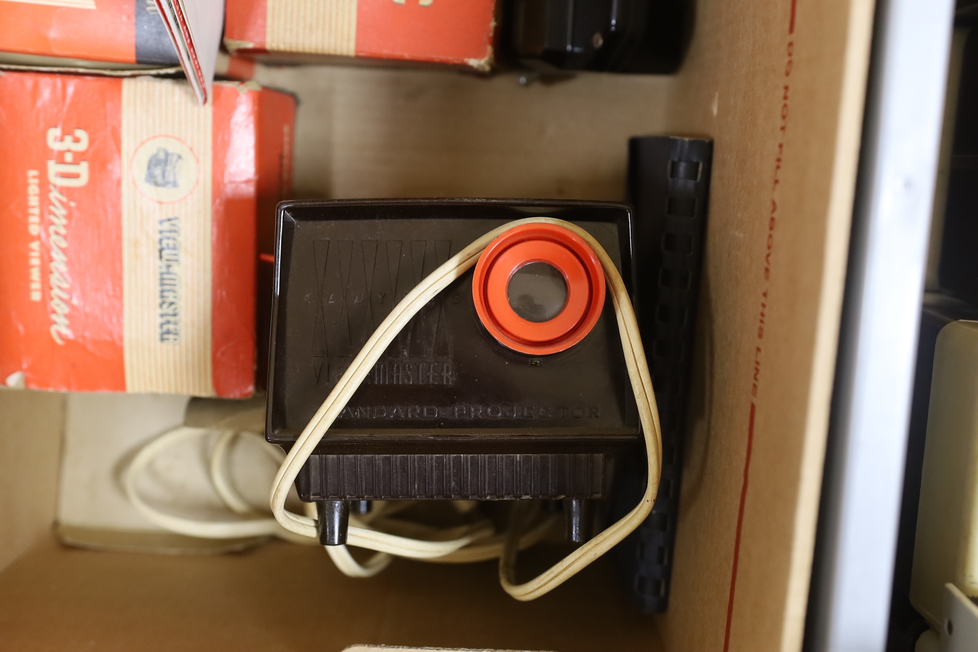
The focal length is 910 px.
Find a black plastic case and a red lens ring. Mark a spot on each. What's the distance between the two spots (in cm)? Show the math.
Black plastic case: pixel (439, 361), depth ≈ 34.0 cm
Red lens ring: pixel (551, 254), depth ≈ 32.6 cm
Difference across the image ≈ 5.6 cm
Depth difference = 34.0 - 32.6 = 1.4 cm
Distance = √(difference across the image² + depth difference²) = √(5.6² + 1.4²) = 5.8 cm
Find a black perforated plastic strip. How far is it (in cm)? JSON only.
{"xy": [663, 339], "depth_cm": 38.3}
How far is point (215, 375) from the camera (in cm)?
40.2
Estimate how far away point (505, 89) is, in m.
0.47
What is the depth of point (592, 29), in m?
0.40
